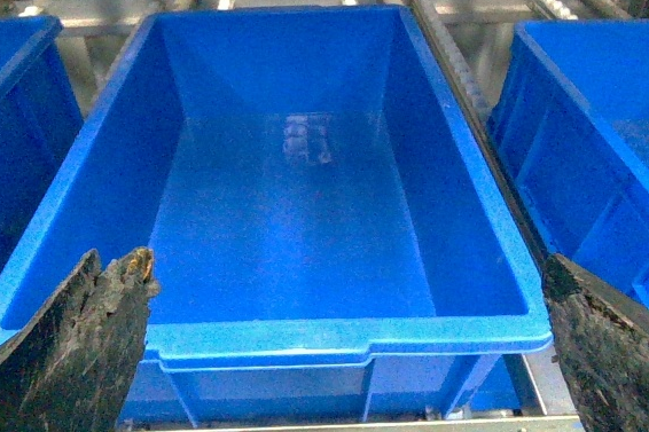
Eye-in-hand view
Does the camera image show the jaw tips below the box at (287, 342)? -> no
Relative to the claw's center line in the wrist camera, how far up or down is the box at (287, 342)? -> down 14.9 centimeters
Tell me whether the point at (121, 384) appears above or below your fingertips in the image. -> below
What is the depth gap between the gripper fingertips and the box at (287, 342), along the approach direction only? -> 9.8 centimeters
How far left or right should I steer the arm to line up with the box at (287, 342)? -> left 2.1 centimeters
